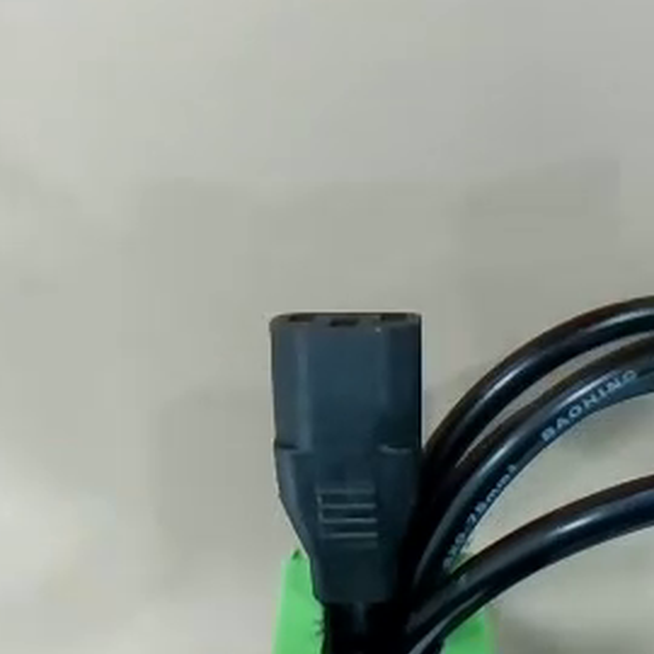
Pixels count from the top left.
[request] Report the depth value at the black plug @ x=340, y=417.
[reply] 12.4 cm
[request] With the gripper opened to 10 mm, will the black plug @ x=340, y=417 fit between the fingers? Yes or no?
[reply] no
